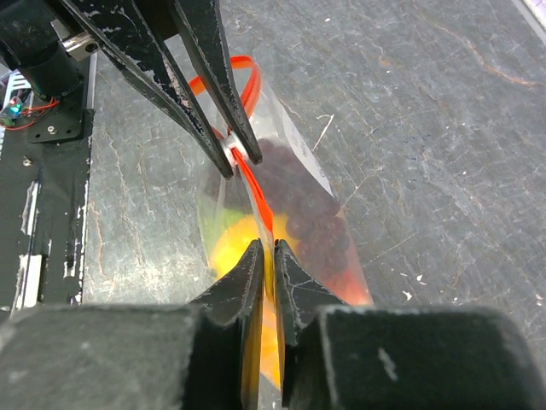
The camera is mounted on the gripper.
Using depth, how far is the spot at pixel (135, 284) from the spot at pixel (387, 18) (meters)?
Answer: About 0.557 meters.
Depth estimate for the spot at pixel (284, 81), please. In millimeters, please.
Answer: About 489 millimeters.
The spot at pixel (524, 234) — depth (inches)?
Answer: About 15.3 inches.
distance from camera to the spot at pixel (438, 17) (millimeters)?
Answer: About 551 millimeters.
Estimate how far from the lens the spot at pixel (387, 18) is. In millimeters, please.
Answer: About 550 millimeters.
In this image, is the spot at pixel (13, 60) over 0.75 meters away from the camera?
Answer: Nope.
